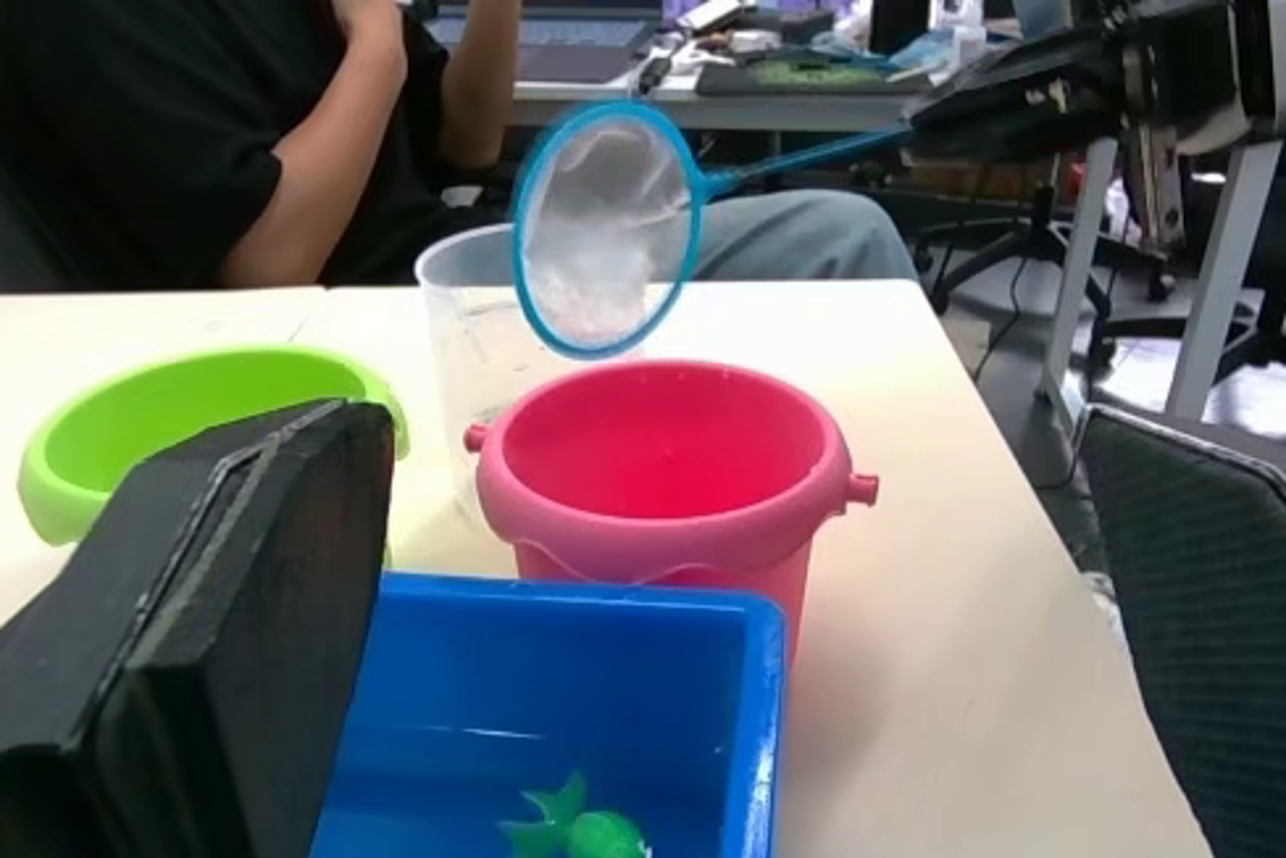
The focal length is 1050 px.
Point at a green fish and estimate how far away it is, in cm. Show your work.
Location: (603, 843)
Opposite edges: (500, 825), (635, 828)
Apparent size = √((635 − 500)² + (828 − 825)²) = 135 px
Physical size ≈ 3.6 cm
Distance = focal length × physical size / apparent size = 1050 × 3.6 / 135 = 28.0 cm
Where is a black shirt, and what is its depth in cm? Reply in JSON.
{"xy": [164, 35], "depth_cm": 82.3}
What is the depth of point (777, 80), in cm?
112.6
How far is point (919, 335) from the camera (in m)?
0.56
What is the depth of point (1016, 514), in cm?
40.3
